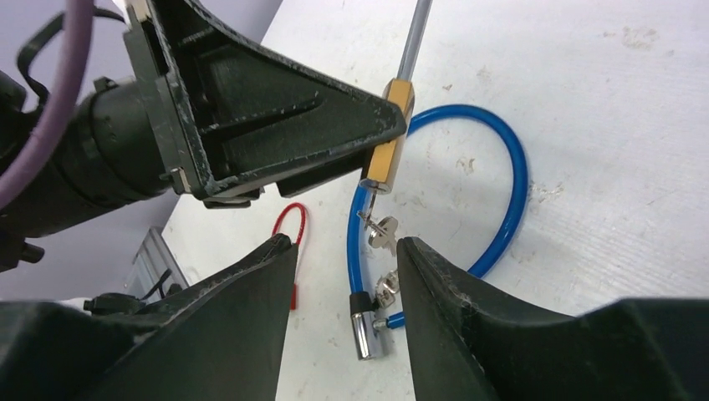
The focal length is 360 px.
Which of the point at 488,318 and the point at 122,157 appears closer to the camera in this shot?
the point at 488,318

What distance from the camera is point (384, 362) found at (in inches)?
13.13

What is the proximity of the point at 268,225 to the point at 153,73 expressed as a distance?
14.48 inches

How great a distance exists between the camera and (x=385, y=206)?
15.22 inches

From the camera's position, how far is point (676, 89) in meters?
0.254

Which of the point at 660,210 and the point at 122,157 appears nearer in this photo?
the point at 122,157

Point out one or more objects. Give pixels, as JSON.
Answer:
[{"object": "small silver keys", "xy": [384, 231]}]

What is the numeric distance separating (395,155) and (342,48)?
418 millimetres

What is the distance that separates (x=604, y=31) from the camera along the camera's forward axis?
297mm

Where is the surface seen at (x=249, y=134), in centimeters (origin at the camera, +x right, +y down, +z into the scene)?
(-4.3, -2.7, 15.1)

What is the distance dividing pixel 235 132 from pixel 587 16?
0.327m

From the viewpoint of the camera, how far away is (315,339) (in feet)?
1.290

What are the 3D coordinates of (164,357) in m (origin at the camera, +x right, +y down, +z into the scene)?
(-0.027, 0.023, 0.052)

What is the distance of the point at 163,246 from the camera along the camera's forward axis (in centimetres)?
69.2

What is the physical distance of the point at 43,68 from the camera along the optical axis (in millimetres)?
545

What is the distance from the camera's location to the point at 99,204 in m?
0.183

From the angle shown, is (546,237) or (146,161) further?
(546,237)

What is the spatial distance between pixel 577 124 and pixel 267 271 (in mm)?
288
